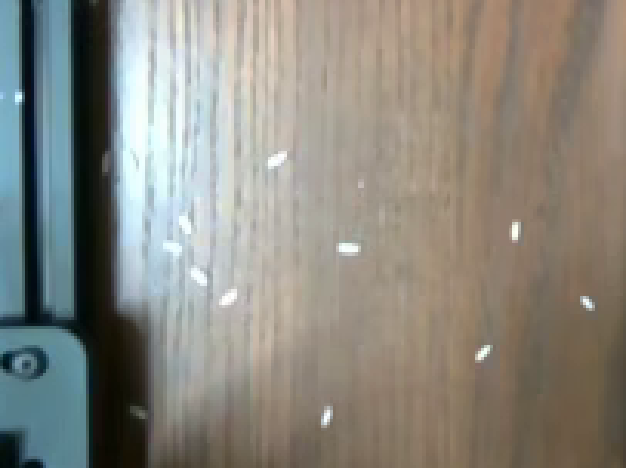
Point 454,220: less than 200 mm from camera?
No
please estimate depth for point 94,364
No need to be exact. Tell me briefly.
Looks like 300 mm.
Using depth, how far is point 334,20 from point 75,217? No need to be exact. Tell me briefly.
About 94 mm apart.
